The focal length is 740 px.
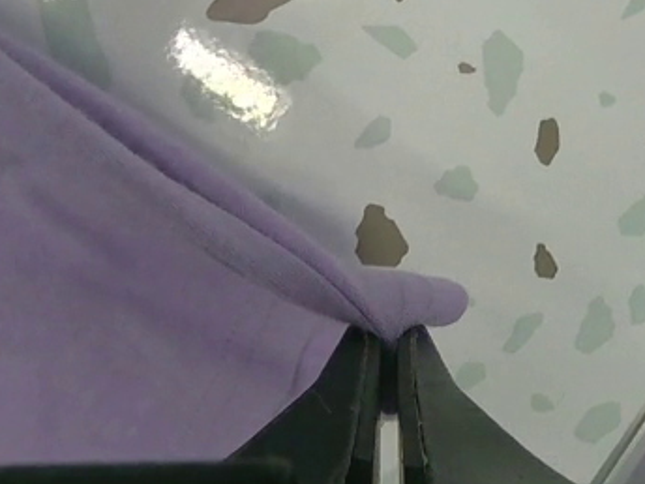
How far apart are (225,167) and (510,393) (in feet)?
0.388

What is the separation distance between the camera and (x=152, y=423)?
203 millimetres

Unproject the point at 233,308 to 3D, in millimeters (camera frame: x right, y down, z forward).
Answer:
(-23, 17, 195)

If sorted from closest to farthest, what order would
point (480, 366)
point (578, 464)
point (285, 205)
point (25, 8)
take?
point (25, 8), point (285, 205), point (480, 366), point (578, 464)

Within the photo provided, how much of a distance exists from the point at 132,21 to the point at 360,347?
3.98 inches

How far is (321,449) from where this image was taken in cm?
8.5

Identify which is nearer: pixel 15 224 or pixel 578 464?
pixel 15 224

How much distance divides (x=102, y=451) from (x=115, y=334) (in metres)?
0.034

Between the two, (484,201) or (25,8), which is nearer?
(25,8)

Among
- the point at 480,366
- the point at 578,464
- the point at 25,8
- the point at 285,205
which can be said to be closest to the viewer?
the point at 25,8

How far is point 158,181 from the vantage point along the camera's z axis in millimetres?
177

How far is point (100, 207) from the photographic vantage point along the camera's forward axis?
18.2 cm

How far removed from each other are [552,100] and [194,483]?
200mm

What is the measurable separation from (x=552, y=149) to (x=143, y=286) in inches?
4.85

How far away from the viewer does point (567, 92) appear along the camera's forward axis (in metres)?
0.214

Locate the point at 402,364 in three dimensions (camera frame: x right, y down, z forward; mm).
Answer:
(13, 20, 122)

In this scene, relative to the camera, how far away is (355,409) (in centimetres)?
9.8

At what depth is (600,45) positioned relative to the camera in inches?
8.35

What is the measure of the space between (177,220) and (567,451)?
0.520 ft

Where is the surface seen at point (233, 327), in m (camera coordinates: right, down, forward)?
(-0.023, 0.022, 0.197)

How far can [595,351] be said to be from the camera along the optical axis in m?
0.241

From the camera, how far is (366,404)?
101 millimetres

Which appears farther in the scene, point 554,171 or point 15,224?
point 554,171
